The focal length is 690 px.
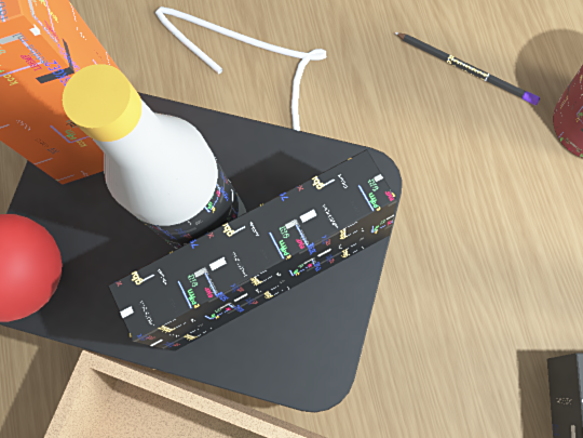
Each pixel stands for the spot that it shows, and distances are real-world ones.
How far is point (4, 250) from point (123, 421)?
187 mm

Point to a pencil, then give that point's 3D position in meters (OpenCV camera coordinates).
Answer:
(470, 68), at (0.161, -0.135, 0.616)

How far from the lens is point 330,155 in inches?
20.93

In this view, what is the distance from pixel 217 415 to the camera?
49.8cm

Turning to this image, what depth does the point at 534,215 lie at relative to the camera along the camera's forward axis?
0.586 m

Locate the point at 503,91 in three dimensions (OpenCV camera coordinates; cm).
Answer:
(19.2, -11.5, 61.6)

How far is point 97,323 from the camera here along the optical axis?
0.517 metres

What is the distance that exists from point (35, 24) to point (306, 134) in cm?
23.1

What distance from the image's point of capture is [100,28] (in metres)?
0.669

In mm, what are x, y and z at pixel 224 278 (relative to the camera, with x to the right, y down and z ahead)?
(-40, 35, 415)

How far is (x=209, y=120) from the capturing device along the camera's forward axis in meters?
0.548

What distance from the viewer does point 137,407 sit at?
576 mm

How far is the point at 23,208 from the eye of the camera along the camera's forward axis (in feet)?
1.787

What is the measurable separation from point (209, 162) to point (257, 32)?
29.7 cm

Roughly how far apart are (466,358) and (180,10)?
0.414 meters
